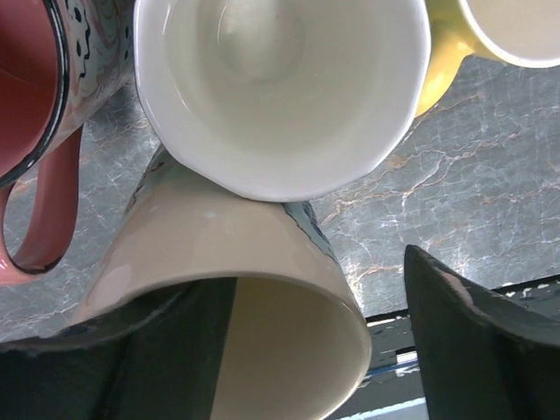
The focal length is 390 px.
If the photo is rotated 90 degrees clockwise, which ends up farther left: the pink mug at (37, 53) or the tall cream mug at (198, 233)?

the tall cream mug

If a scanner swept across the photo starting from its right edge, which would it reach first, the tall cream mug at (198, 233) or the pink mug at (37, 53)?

the tall cream mug

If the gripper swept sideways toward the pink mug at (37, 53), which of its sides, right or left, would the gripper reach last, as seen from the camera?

left

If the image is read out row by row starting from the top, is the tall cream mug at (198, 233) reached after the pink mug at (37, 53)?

yes

